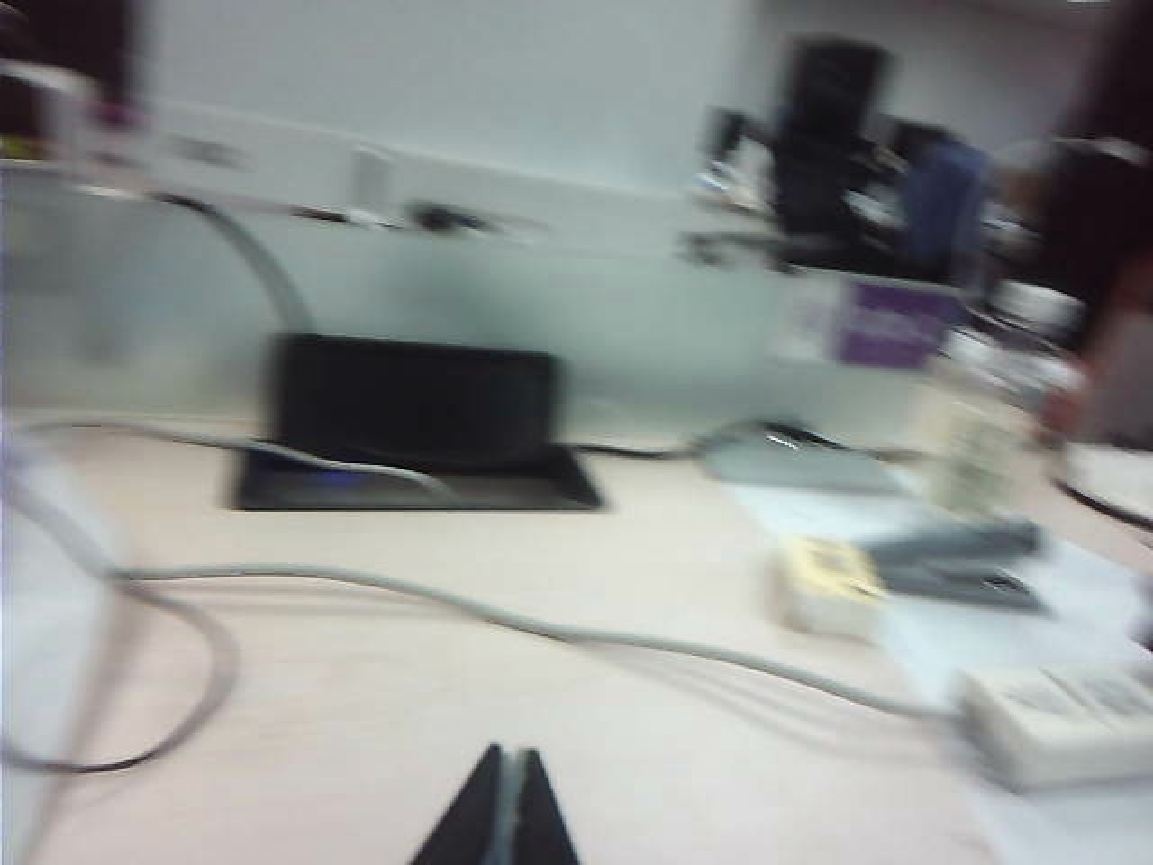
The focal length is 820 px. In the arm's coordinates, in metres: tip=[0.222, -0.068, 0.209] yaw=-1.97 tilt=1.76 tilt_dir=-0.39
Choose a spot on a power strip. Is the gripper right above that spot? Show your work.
Power strip: pixel (1065, 719)
Going straight down, the gripper lands: below the picture
Gap right in the picture ≈ 0.253 m
Gap up in the picture ≈ 0.253 m
Picture right, in the arm's axes = (cos(yaw), sin(yaw)) = (cos(-1.97), sin(-1.97)) = (-0.389, -0.921)
Picture up, in the arm's axes = (-sin(yaw), cos(yaw)) = (0.921, -0.389)
Move = gap right × picture right + gap up × picture up = 0.253 × (-0.389, -0.921) + 0.253 × (0.921, -0.389) = (0.135, -0.331) m
Goal = tip + move = (0.222, -0.068) + (0.135, -0.331) = (0.357, -0.399) m
Length of the move = √(0.135² + (-0.331)²) = 0.357 m
Lined up (within 0.02 m)? 0.357 ≥ 0.02, so no
